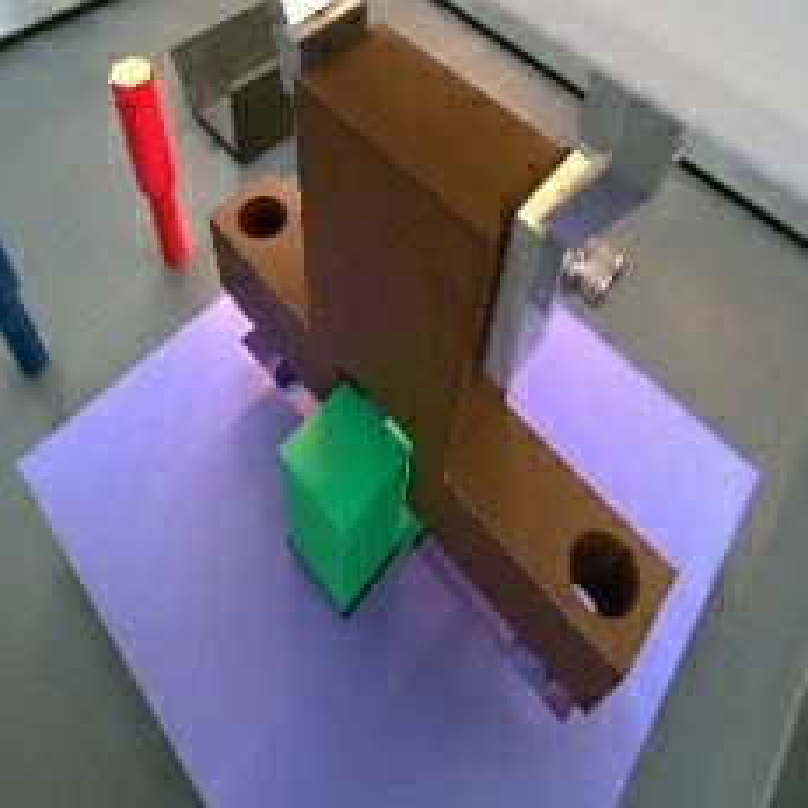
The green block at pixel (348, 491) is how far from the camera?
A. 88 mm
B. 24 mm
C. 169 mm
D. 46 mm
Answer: C. 169 mm
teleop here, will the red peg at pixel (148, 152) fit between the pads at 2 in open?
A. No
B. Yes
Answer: B. Yes
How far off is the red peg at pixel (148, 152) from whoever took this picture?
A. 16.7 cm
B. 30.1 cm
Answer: B. 30.1 cm
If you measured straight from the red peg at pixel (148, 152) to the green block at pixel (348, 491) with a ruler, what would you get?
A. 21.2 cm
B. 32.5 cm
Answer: A. 21.2 cm
